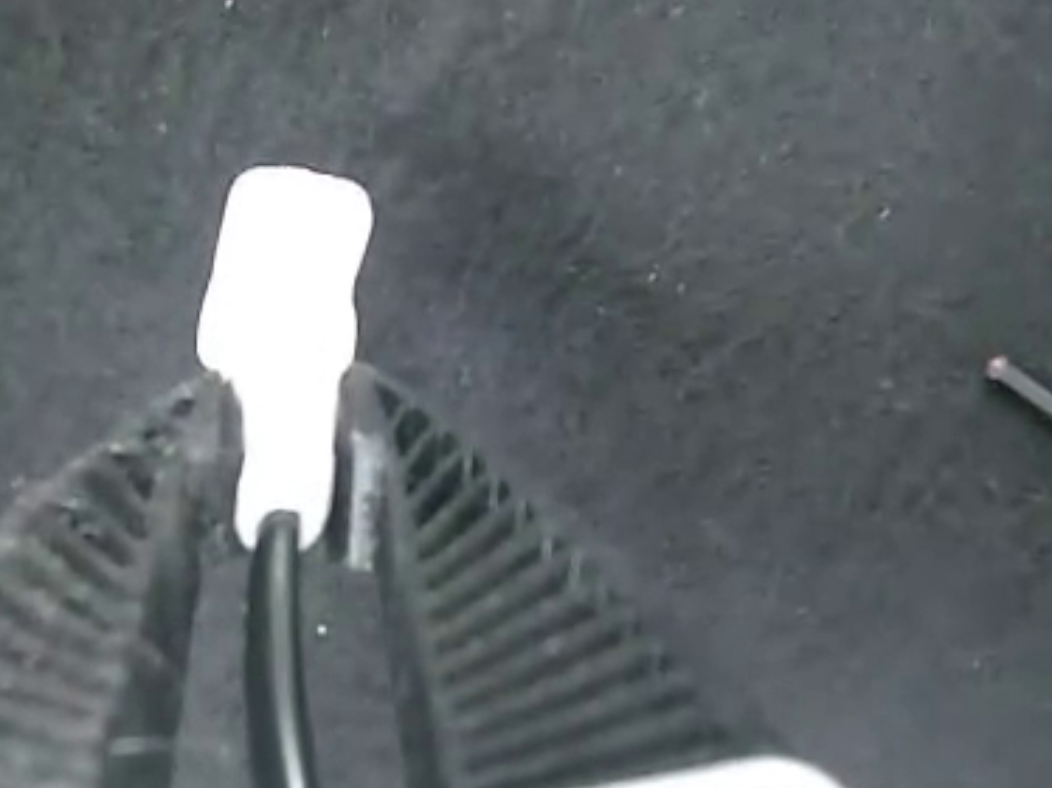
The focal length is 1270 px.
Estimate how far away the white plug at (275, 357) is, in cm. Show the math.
Actual span: about 1.6 cm
Endpoints: (197, 345), (347, 369)
Apparent span = sqrt((347 - 197)^2 + (369 - 345)^2) = 152 px
Depth = focal length * actual span / apparent span = 1270 * 1.6 / 152 = 13.4 cm
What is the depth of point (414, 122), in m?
0.166
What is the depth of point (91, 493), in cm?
10.9
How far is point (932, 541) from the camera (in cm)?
17.5
